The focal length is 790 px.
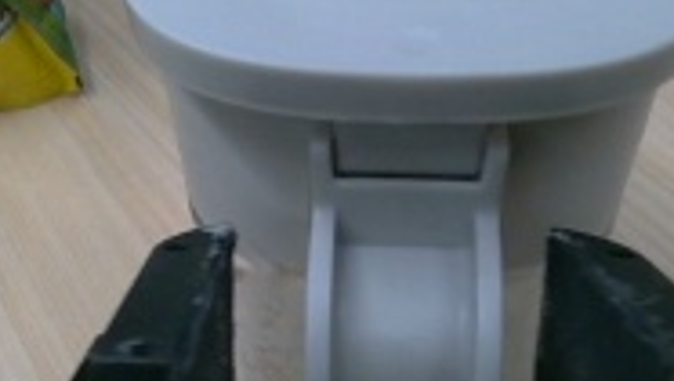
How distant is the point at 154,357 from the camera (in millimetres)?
69

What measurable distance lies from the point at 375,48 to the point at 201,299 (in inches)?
1.24

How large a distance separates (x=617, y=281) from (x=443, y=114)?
25 millimetres

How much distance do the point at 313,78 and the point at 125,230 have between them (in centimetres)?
14.6

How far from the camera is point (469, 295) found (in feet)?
0.271

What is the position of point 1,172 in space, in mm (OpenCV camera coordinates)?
(-100, -5, 231)

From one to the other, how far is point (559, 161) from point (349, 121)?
0.079 ft

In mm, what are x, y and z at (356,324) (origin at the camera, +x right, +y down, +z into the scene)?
(2, 14, 80)

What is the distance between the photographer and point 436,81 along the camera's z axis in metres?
0.081

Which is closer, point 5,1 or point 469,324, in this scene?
point 469,324

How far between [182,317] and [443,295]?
0.088 feet

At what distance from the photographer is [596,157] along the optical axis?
0.317 feet

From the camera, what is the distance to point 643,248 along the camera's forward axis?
20.7cm

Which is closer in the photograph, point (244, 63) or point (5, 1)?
point (244, 63)

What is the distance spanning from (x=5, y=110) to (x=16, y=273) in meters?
0.068

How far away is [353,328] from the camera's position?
80 mm

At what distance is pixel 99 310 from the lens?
0.647ft

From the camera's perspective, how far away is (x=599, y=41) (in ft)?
0.272

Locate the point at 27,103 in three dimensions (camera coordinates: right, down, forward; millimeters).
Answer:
(-98, -27, 248)

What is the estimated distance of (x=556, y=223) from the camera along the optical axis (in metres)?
0.094
